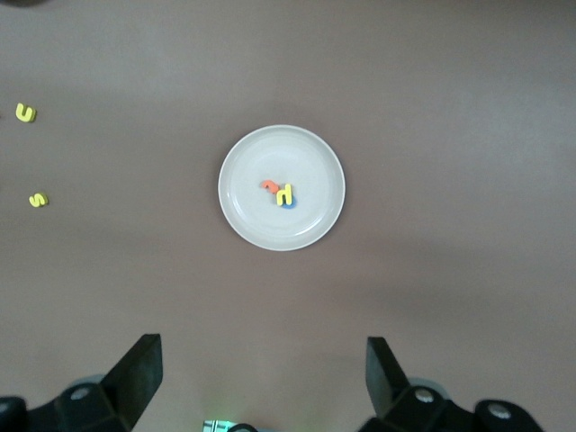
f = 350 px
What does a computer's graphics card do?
It processes and produces the images shown on the screen.
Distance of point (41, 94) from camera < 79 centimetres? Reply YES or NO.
YES
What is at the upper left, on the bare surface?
A yellow letter-shaped piece, like a U.
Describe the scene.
A round white plate sits on a plain grayish-brown surface with a few colorful letter-shaped pieces on it. Two yellow pieces lie on the surface at the left. Black gripper fingers reach in from the bottom corners, and part of a teal and black object shows at the bottom edge.
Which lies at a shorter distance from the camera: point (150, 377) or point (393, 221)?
point (150, 377)
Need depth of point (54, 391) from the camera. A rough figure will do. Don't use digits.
sixty-seven centimetres
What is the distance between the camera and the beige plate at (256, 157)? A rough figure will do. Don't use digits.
fifty-five centimetres
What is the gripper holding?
Nothing; it's empty.
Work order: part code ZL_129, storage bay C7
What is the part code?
ZL_129
